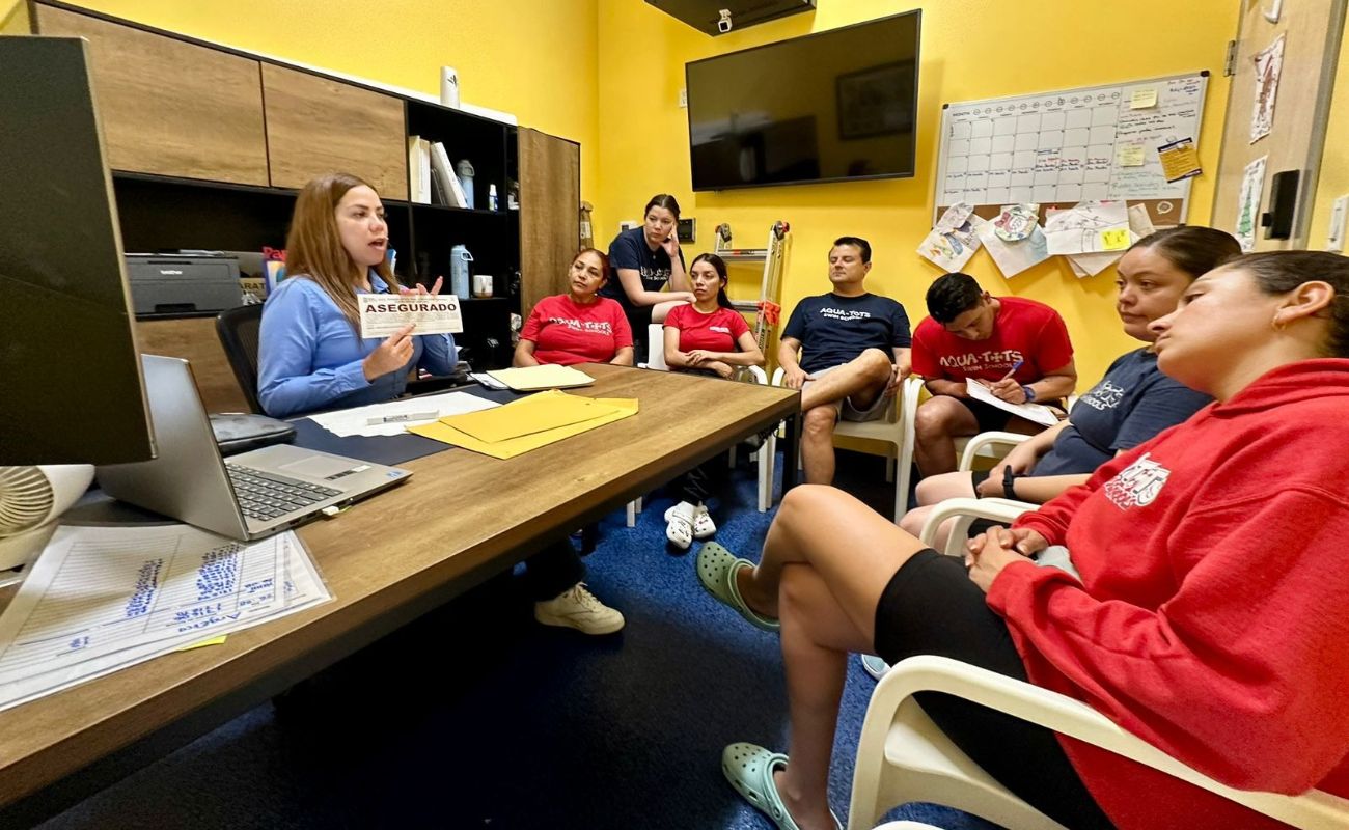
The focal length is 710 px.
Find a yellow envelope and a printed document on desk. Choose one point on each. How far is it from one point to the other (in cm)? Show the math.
Yellow envelope: at (526, 439), depth ≈ 114.7 cm
Printed document on desk: at (400, 415), depth ≈ 127.7 cm
Difference across the image ≈ 25.7 cm
Depth difference = 127.7 - 114.7 = 13.0 cm
Straight-line distance = √(difference across the image² + depth difference²) = √(25.7² + 13.0²) = 28.8 cm
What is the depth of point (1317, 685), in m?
0.649
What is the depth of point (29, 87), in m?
0.571
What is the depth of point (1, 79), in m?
0.565
